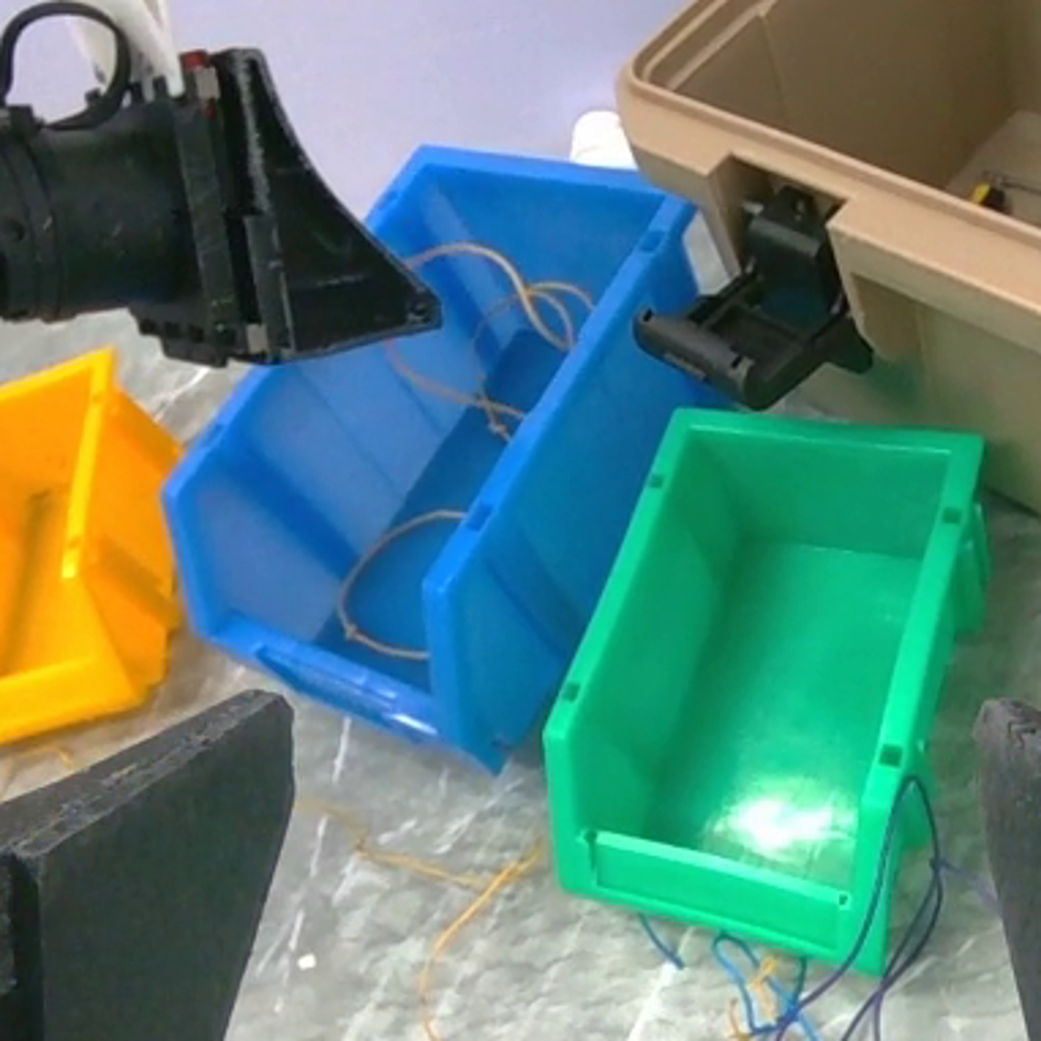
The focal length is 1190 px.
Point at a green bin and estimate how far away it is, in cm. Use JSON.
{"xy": [799, 576], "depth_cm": 49.7}
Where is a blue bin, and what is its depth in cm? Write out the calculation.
Pixel: (342, 456)
Edge pixels: (303, 690), (602, 170)
Apparent span = sqrt((602 - 303)^2 + (690 - 170)^2) = 600 px
Physical span ≈ 24.7 cm
Depth = focal length * physical span / apparent span = 1190 * 24.7 / 600 = 49.0 cm
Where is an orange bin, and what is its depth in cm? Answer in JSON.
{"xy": [20, 589], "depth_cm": 62.9}
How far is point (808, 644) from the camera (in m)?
0.480
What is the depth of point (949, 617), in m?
0.417
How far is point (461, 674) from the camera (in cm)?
42.6
